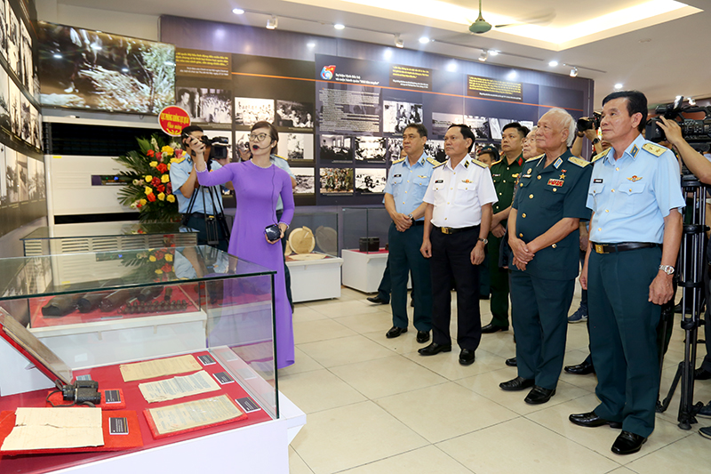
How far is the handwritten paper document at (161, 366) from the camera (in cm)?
157.7
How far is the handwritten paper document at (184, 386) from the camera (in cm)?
143.0
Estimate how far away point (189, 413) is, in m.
1.285
